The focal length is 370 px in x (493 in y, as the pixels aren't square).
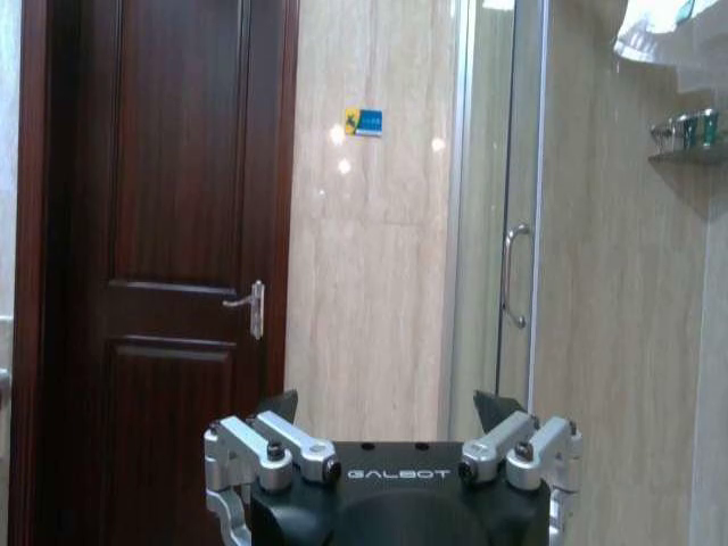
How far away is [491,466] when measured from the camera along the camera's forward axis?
132mm

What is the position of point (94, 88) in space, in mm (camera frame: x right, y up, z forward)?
(-893, 463, 1199)

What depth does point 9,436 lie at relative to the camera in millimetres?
1098

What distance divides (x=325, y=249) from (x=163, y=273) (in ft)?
1.818

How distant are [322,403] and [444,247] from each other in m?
0.534

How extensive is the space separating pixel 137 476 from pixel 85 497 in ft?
0.554

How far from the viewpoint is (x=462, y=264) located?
1.164 metres

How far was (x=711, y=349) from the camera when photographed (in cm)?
115.4

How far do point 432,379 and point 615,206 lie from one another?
29.65 inches

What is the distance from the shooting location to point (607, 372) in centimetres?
123.7

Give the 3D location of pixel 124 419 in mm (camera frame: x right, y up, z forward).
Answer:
(-814, -353, 1224)

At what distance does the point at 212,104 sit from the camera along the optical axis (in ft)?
4.025

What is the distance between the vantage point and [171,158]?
4.002 ft

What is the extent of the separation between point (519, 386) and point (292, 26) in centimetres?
99.8

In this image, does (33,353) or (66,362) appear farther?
(66,362)

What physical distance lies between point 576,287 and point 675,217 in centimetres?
39.0

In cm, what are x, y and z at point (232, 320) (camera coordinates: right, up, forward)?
(-45.6, -10.6, 123.9)

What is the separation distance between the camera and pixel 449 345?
45.64 inches

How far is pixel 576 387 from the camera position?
4.032ft
